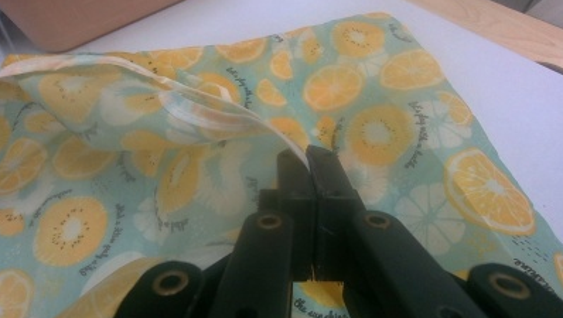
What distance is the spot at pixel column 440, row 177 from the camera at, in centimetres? The depth is 17.6 centimetres.
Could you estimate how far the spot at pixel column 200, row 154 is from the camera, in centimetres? 18.0 centimetres or so.
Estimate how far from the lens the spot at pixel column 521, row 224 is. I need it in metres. It's about 0.150 metres away.
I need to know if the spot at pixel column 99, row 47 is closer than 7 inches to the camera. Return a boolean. False
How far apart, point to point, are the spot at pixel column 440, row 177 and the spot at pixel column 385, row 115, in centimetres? Roughly 5.8 centimetres in a straight line.
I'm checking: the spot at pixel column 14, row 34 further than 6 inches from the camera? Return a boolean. True
